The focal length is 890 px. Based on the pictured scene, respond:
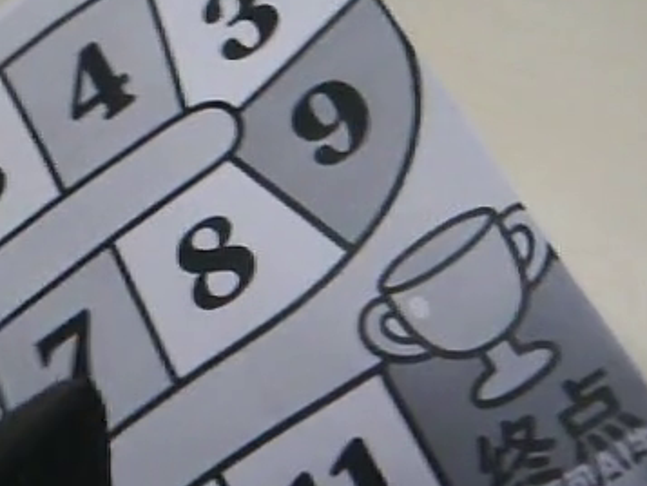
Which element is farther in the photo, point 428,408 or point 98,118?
point 98,118

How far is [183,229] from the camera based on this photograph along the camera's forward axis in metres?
0.236

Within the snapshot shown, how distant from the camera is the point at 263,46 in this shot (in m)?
0.240

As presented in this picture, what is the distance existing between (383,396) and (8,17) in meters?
0.164

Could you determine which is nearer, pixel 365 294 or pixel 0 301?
pixel 365 294

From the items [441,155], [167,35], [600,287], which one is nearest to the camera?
[600,287]

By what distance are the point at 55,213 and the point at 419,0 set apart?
0.377 feet

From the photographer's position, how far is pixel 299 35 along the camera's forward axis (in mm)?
237

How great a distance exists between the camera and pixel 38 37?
0.267m

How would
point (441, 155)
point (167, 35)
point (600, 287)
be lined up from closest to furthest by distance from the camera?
point (600, 287), point (441, 155), point (167, 35)

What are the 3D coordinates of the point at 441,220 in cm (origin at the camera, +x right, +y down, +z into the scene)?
(2.8, -0.5, 21.1)

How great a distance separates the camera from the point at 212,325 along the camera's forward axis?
0.744 feet

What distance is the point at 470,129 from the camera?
21.3 cm

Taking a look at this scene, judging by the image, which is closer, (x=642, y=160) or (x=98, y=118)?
(x=642, y=160)

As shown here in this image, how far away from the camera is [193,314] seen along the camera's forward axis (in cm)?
22.9

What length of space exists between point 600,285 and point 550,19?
6.6cm

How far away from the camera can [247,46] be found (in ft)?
0.794

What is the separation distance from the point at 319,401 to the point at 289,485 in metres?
0.020

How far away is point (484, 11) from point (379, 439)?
107 millimetres

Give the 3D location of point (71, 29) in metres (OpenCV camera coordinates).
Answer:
(-0.073, -0.062, 0.264)

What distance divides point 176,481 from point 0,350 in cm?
6.5

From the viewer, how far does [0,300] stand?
25.2 centimetres

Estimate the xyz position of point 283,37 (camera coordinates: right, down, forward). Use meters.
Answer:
(-0.011, -0.055, 0.238)
